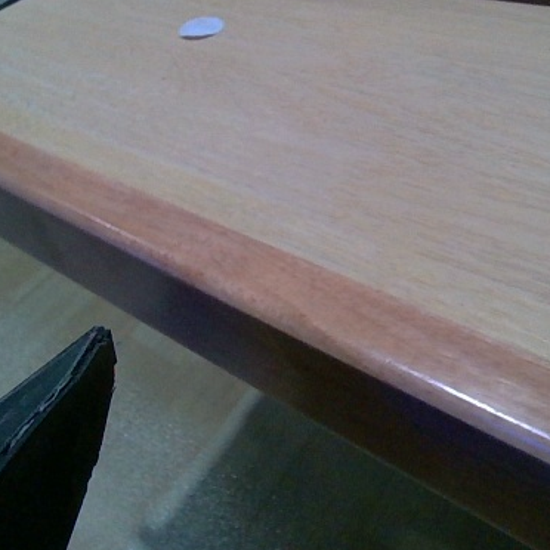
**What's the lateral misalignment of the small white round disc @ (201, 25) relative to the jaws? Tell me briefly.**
Measured left/right from the fingertips, the small white round disc @ (201, 25) sits 64 mm left.

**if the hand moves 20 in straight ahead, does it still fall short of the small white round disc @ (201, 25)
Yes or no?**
no

